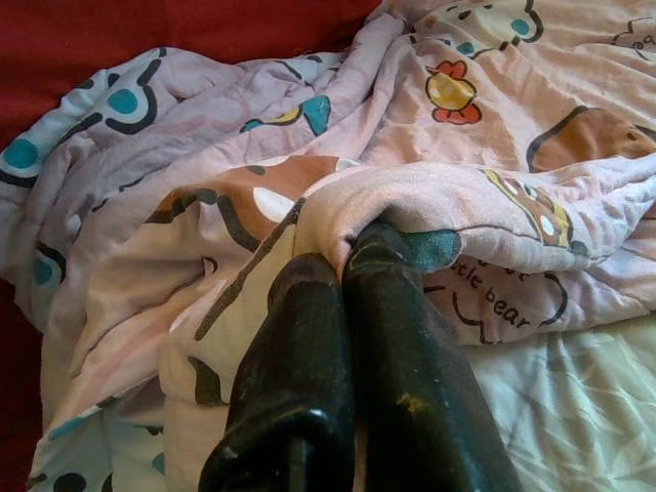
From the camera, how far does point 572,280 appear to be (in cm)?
32.9

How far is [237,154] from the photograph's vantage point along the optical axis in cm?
36.4

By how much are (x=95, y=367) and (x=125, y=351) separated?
21 mm

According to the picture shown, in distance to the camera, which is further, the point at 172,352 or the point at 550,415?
the point at 550,415

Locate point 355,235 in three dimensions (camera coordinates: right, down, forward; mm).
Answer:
(7, -2, 86)

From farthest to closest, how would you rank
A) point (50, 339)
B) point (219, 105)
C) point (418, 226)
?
point (219, 105)
point (50, 339)
point (418, 226)

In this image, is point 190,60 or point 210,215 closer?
point 210,215

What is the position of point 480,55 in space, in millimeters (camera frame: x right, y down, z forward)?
(217, -260, 560)

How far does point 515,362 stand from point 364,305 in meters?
0.296

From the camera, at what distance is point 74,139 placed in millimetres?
361

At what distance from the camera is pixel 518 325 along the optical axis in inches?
12.64

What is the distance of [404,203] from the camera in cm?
9.7

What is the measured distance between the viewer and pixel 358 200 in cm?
9.3

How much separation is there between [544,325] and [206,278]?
0.260 m

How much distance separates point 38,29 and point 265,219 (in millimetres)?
255

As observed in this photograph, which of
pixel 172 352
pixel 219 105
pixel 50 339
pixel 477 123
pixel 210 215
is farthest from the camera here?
pixel 477 123

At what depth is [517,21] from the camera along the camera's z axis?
23.77 inches

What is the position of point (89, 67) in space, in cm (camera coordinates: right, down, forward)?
(-21.8, -16.6, 38.3)

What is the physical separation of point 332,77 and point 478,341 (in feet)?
1.120

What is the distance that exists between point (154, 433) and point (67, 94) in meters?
0.311

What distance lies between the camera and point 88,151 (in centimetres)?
36.6

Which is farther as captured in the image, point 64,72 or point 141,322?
point 64,72

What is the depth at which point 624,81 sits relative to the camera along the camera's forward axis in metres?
0.518
